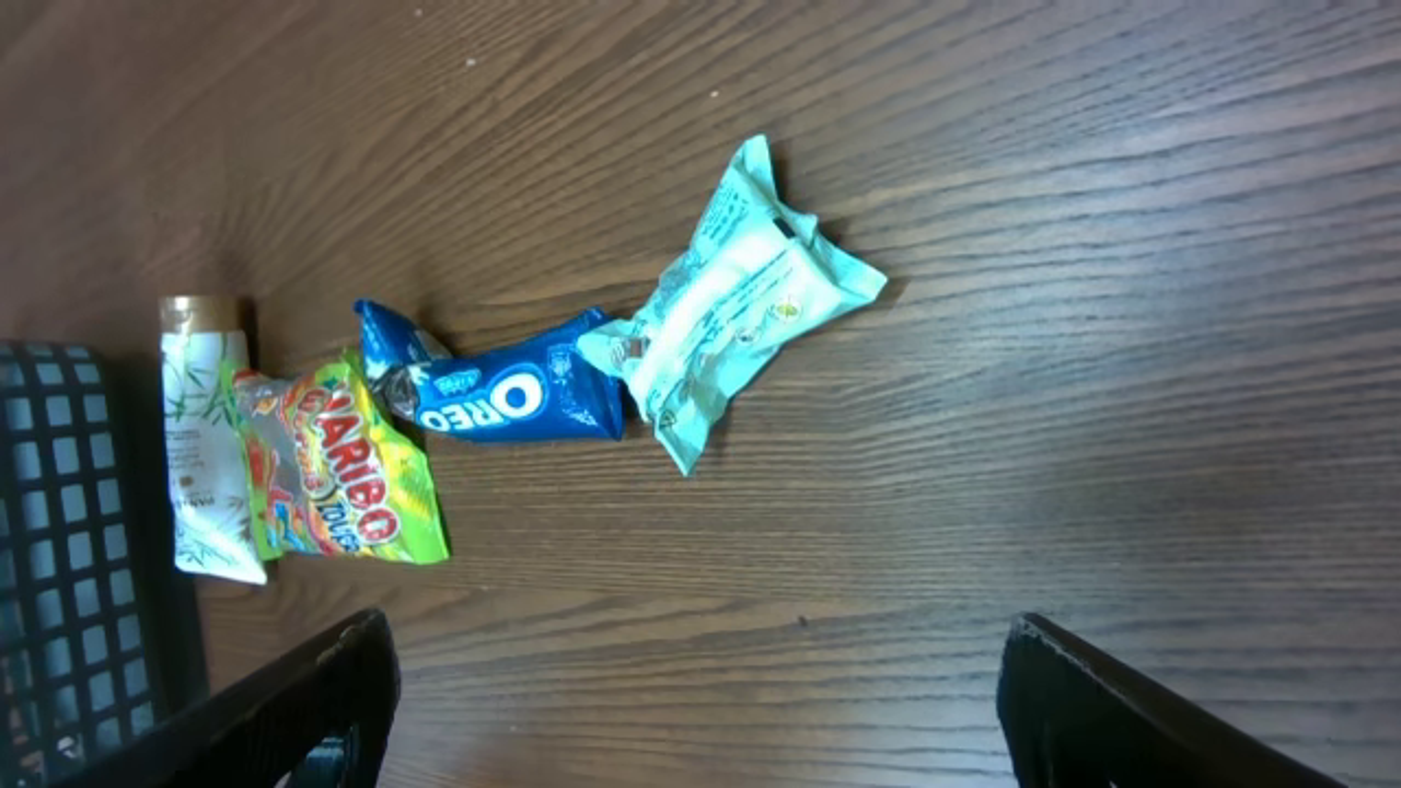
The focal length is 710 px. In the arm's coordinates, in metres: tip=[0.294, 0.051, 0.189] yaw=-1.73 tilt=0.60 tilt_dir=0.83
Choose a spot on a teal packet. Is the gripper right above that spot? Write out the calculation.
Teal packet: pixel (760, 281)
Going straight down, the gripper lands at: (960, 435)
Error right in the image ~ -0.066 m
Error up in the image ~ 0.057 m
Image right, in the arm's axes = (cos(yaw), sin(yaw)) = (cos(-1.73), sin(-1.73)) = (-0.159, -0.987)
Image up, in the arm's axes = (-sin(yaw), cos(yaw)) = (0.987, -0.159)
Move = error right * image right + error up * image up = -0.066 * (-0.159, -0.987) + 0.057 * (0.987, -0.159) = (0.067, 0.056) m
New position = tip + move = (0.294, 0.051) + (0.067, 0.056) = (0.361, 0.107) m
Distance to move = sqrt(0.067**2 + 0.056**2) = 0.087 m
Lined up (within 0.02 m)? 0.087 >= 0.02, so no
